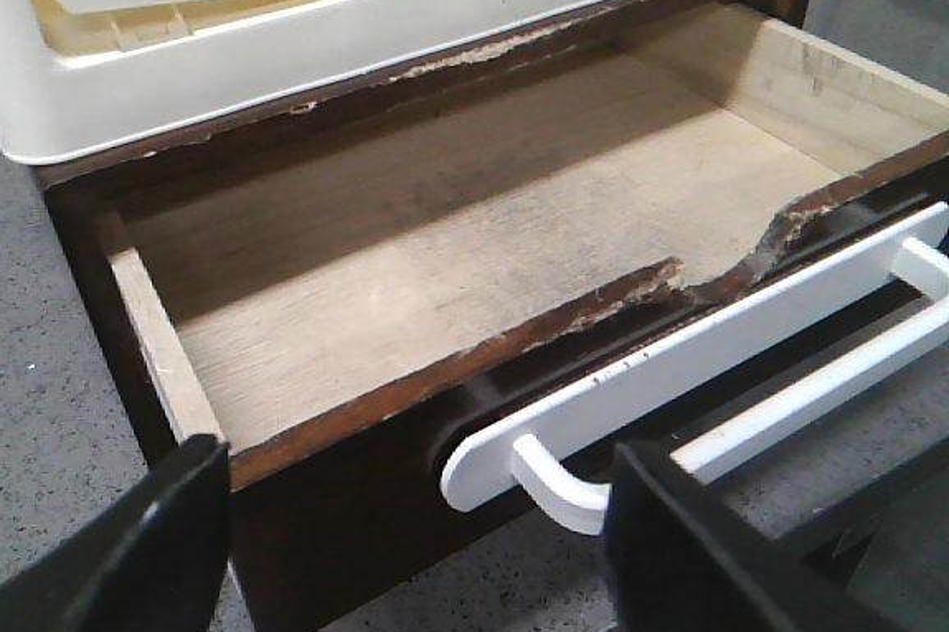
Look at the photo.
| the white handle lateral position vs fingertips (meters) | 0.026 to the right |
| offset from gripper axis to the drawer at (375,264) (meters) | 0.016 to the left, 0.046 down |
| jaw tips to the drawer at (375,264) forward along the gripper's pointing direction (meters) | 0.216 |
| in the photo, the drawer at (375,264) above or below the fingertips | above |
